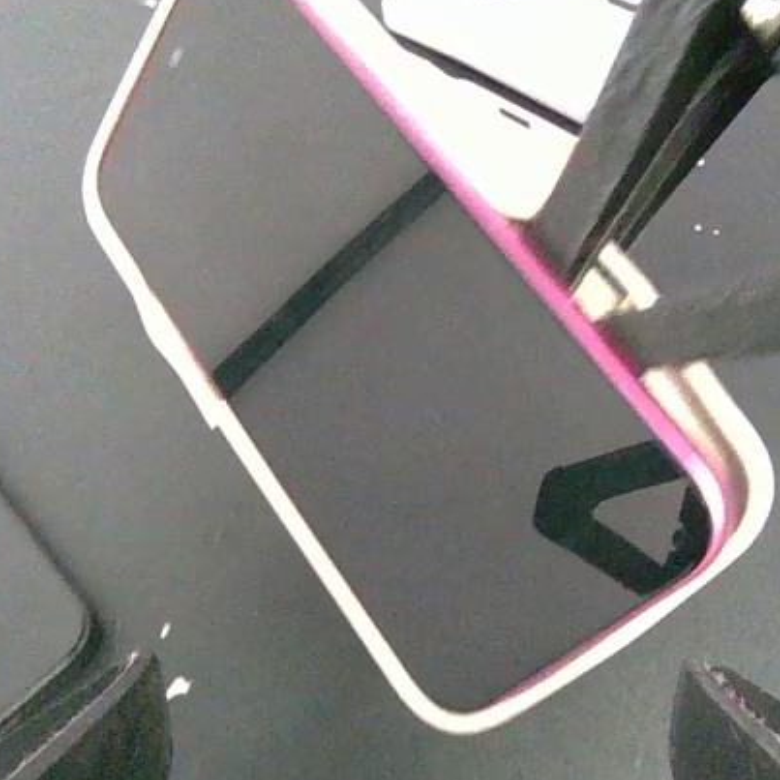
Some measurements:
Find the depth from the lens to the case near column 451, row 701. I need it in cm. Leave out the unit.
14
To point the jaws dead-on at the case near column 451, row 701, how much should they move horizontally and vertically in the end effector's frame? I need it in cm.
1 to the right, 3 down
